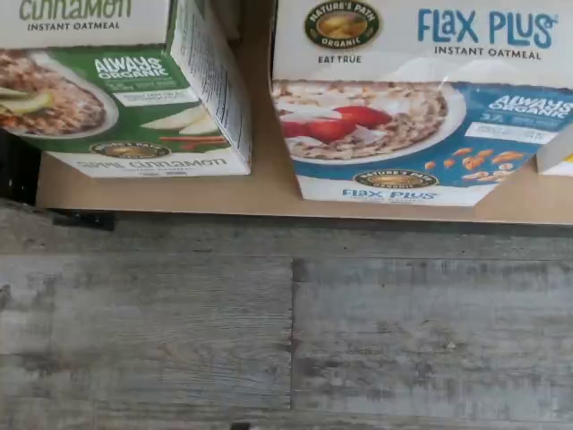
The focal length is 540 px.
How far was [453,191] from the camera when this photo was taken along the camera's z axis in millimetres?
342

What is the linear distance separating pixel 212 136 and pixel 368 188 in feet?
0.344

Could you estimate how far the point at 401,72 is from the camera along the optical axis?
20.9cm

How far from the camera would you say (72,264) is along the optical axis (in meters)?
0.510

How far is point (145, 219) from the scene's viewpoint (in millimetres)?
507

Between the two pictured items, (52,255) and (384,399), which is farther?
(52,255)

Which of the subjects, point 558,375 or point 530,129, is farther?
point 558,375

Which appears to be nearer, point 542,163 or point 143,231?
point 542,163

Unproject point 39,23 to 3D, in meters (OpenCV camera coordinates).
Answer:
(-0.106, -0.084, 0.227)

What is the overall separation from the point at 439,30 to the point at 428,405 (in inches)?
13.55

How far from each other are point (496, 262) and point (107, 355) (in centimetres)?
35.7

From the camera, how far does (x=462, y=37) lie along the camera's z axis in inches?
8.18

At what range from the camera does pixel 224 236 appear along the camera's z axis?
49.7 cm

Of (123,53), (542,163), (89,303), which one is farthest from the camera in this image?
(89,303)

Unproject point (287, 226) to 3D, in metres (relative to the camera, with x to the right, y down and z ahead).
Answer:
(-0.006, 0.001, 0.491)

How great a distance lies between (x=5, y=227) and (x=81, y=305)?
10.7cm

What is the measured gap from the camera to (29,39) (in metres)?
0.226

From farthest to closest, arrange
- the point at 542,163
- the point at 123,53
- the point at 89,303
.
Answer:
the point at 89,303 > the point at 542,163 > the point at 123,53

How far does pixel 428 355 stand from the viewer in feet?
1.528

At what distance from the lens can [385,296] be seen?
47.5cm

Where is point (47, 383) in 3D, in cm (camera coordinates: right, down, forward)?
(-22.7, 14.6, 49.9)

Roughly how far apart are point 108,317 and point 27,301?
0.081 m

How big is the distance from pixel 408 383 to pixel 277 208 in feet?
0.630
